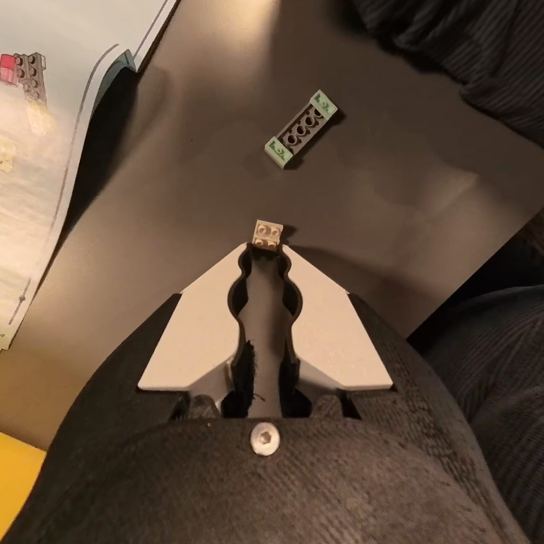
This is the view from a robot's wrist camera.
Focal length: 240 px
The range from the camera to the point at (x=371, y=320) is 8 cm.
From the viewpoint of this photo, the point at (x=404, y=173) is 17 cm away.
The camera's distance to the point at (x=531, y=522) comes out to 12 cm.
